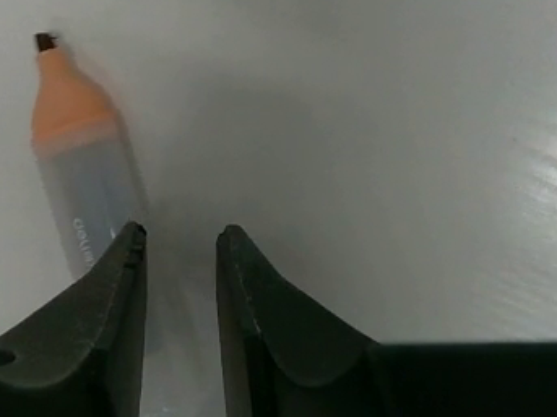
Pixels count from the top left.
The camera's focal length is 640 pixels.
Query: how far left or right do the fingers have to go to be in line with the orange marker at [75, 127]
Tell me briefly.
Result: Something like 2.6 centimeters left.
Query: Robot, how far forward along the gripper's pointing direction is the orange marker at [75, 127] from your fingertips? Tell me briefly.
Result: The orange marker at [75, 127]: 2.5 centimeters.
